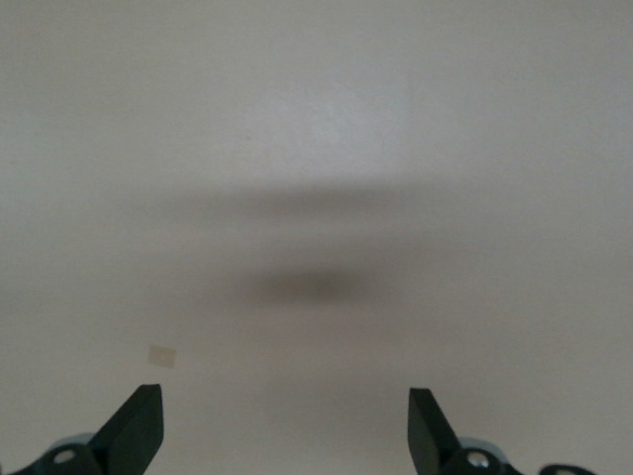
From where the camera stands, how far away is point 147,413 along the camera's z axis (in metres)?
0.136

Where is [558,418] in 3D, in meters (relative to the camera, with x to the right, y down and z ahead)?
(0.276, 0.206, 0.469)

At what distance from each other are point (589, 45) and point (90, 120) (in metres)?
0.490

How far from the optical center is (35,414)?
480mm

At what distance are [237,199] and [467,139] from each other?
0.782ft

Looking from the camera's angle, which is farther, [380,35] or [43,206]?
[43,206]

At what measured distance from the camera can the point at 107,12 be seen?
1.309 feet

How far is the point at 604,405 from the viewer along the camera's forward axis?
465mm

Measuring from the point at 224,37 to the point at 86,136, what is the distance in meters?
0.171

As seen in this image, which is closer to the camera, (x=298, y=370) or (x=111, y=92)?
(x=111, y=92)

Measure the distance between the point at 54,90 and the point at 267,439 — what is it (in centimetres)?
43.7

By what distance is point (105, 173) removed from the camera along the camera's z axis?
1.400 ft

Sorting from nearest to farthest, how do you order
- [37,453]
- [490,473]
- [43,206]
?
1. [490,473]
2. [43,206]
3. [37,453]

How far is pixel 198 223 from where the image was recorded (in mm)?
435

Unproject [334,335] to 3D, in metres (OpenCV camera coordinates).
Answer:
(0.020, 0.107, 0.454)

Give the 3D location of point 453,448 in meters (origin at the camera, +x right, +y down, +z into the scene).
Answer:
(0.037, 0.057, 0.112)

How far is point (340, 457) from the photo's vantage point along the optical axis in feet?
1.585

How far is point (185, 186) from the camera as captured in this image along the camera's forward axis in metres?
0.428

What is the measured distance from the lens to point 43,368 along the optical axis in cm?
46.9

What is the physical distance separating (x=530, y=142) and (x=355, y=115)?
0.577ft

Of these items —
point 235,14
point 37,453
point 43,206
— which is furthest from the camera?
point 37,453

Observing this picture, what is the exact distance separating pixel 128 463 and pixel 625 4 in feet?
1.702

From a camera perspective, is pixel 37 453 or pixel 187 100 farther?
pixel 37 453
